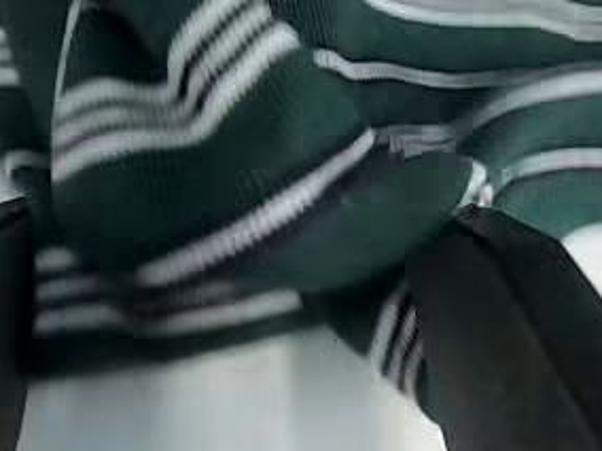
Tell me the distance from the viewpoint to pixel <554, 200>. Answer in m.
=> 0.123 m
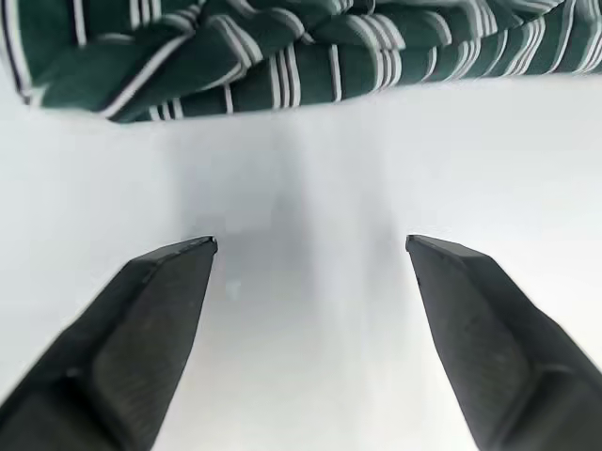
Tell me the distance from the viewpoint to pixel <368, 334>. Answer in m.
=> 0.118 m
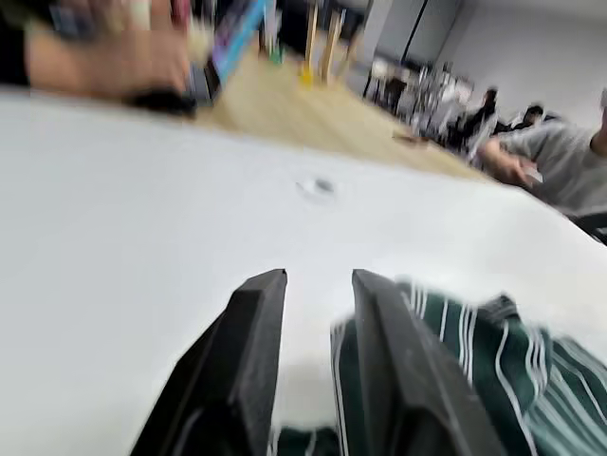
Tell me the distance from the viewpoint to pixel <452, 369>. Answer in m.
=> 0.060 m
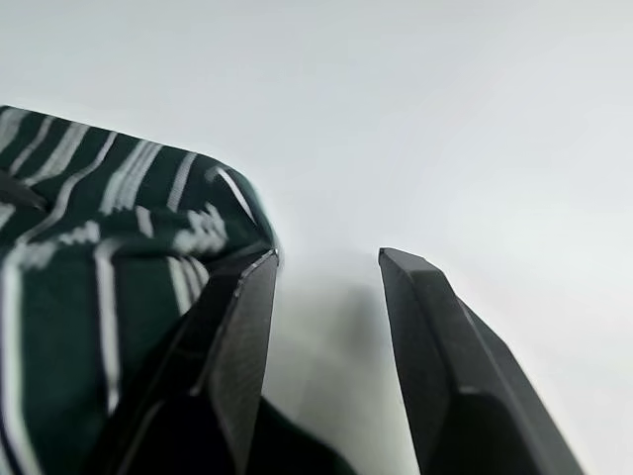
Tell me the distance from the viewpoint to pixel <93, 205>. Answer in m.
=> 0.129 m
